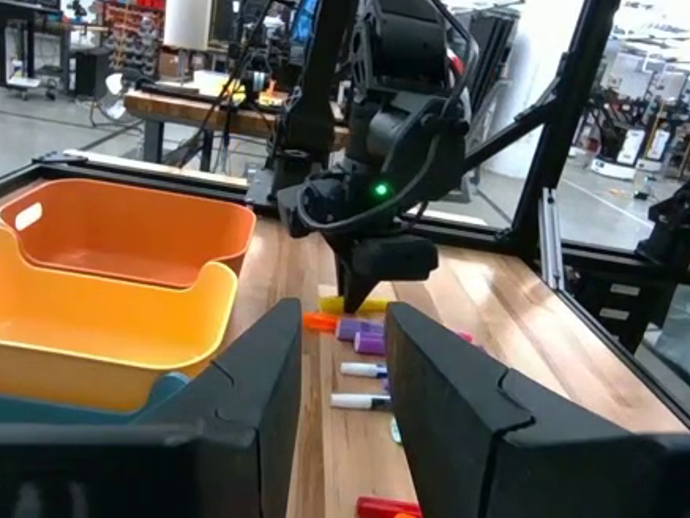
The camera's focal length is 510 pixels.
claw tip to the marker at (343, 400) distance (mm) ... 315
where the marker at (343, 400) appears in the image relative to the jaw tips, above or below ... below
